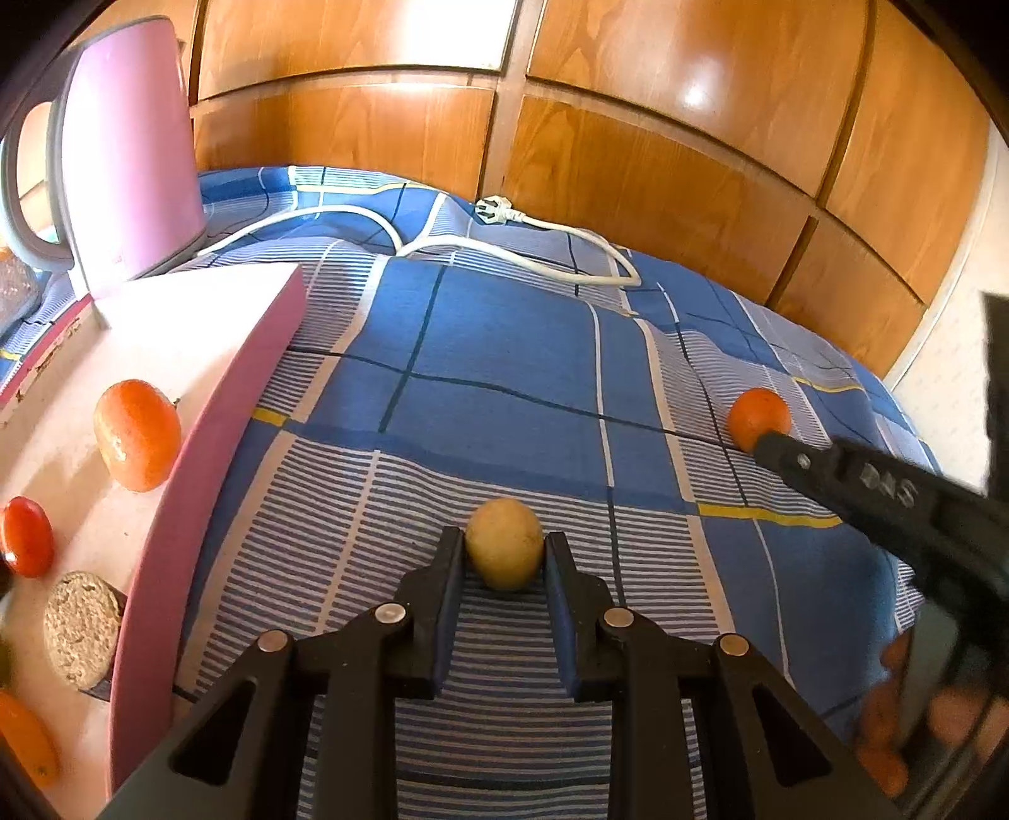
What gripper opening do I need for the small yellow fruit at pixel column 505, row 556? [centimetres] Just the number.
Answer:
2.4
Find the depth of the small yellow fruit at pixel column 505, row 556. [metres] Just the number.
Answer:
0.108
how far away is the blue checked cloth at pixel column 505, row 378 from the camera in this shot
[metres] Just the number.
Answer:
0.187
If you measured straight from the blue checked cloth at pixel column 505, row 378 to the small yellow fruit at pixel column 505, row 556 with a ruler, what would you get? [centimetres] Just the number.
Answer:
10.1
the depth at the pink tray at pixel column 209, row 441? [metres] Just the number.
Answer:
0.099
